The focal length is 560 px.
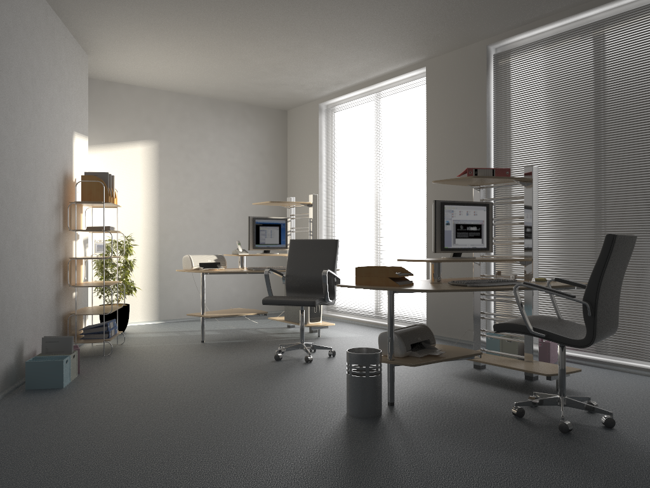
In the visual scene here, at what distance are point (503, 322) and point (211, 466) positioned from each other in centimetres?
179

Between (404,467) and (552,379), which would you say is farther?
(552,379)

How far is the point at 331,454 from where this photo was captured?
267 centimetres

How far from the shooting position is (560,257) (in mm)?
4917

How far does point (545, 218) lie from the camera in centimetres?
504

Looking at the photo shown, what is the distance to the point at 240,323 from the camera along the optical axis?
7109 millimetres

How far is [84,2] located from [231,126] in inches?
129

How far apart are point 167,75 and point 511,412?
534 cm

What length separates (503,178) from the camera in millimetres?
3997

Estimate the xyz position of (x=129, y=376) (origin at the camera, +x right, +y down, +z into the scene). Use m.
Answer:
(-1.48, 1.00, 4.25)

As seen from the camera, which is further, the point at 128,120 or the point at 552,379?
the point at 128,120

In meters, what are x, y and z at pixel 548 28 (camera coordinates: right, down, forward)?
(2.00, -1.93, 5.06)

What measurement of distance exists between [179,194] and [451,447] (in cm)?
552

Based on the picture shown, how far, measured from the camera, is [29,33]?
4229 mm

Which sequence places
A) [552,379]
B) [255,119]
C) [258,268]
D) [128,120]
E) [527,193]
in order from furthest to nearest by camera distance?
[255,119]
[128,120]
[258,268]
[527,193]
[552,379]

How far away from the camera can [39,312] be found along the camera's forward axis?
443 cm

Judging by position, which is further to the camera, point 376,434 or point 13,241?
point 13,241

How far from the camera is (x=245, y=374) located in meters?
4.31

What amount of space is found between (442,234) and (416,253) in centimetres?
251

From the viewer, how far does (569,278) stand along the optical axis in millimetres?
4856

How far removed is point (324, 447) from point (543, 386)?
1.94 meters

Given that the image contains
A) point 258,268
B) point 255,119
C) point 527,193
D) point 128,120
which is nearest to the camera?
point 527,193

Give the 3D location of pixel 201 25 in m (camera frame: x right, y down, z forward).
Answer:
(-1.13, -1.99, 5.14)
